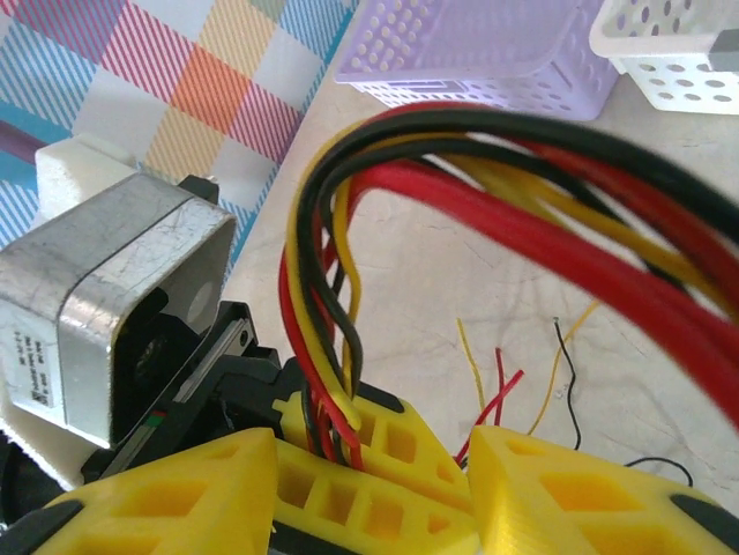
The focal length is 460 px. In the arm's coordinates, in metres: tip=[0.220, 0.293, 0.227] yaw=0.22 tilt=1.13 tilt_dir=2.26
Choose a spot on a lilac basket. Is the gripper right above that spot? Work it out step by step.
Lilac basket: at (512, 54)
Going straight down, the gripper lands at: (666, 487)
Error right in the picture ≈ -0.020 m
Error up in the picture ≈ 0.344 m
Picture right, in the arm's axes = (cos(yaw), sin(yaw)) = (cos(0.22), sin(0.22)) = (0.976, 0.218)
Picture up, in the arm's axes = (-sin(yaw), cos(yaw)) = (-0.218, 0.976)
Move = error right × picture right + error up × picture up = -0.020 × (0.976, 0.218) + 0.344 × (-0.218, 0.976) = (-0.095, 0.331) m
Goal = tip + move = (0.220, 0.293) + (-0.095, 0.331) = (0.125, 0.624) m
Length of the move = √((-0.095)² + 0.331²) = 0.344 m
Lined up (within 0.02 m)? 0.344 ≥ 0.02, so no
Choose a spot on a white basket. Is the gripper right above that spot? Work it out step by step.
White basket: at (658, 41)
Going straight down, the gripper lands at: (666, 487)
Error right in the picture ≈ 0.072 m
Error up in the picture ≈ 0.188 m
Picture right, in the arm's axes = (cos(yaw), sin(yaw)) = (cos(0.22), sin(0.22)) = (0.976, 0.218)
Picture up, in the arm's axes = (-sin(yaw), cos(yaw)) = (-0.218, 0.976)
Move = error right × picture right + error up × picture up = 0.072 × (0.976, 0.218) + 0.188 × (-0.218, 0.976) = (0.029, 0.199) m
Goal = tip + move = (0.220, 0.293) + (0.029, 0.199) = (0.249, 0.492) m
Length of the move = √(0.029² + 0.199²) = 0.201 m
Lined up (within 0.02 m)? 0.201 ≥ 0.02, so no
